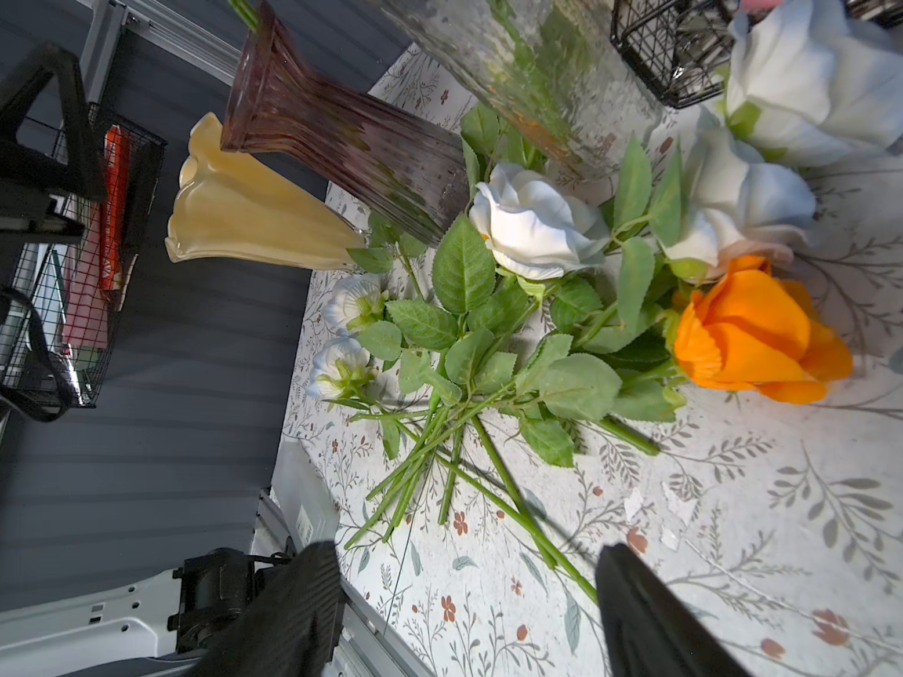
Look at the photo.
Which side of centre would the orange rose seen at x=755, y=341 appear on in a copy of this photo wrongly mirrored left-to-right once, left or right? left
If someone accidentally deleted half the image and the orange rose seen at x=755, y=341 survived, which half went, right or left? left
